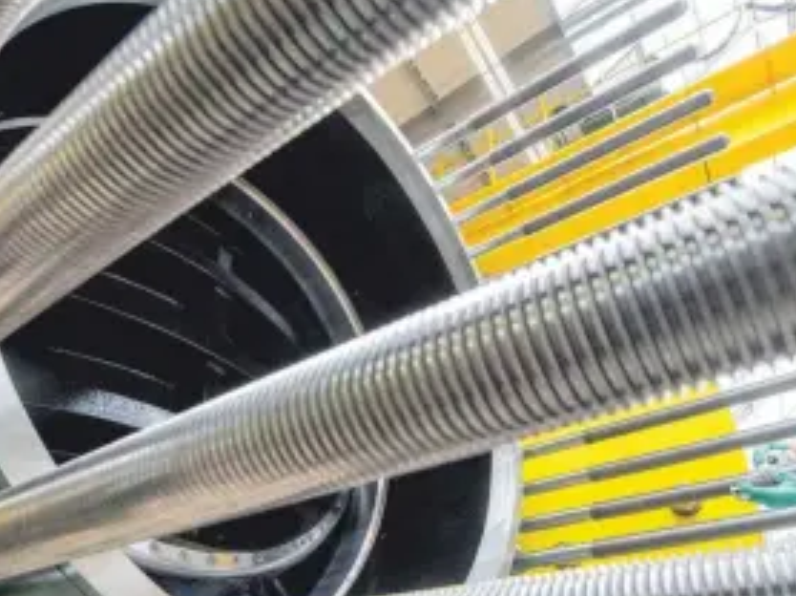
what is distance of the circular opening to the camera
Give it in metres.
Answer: 2.55 metres
